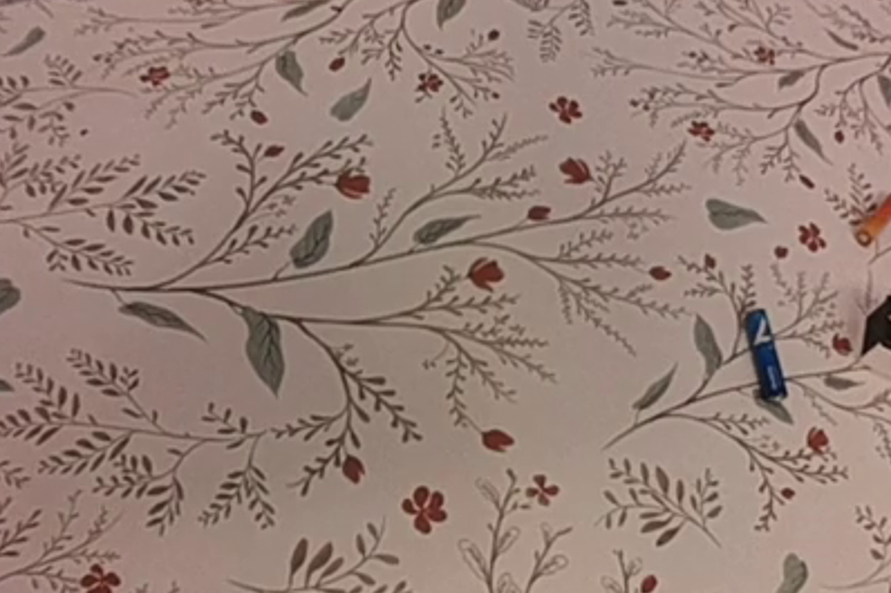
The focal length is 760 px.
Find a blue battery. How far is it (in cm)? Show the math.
Pixel: (760, 330)
Edges: (753, 309), (776, 401)
Span in pixels = sqrt((776 - 753)^2 + (401 - 309)^2) = 95 px
True span ≈ 4.2 cm
Depth = focal length * true span / span in pixels = 760 * 4.2 / 95 = 33.6 cm
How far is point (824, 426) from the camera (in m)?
0.321
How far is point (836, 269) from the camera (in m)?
0.363
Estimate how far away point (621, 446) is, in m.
0.303
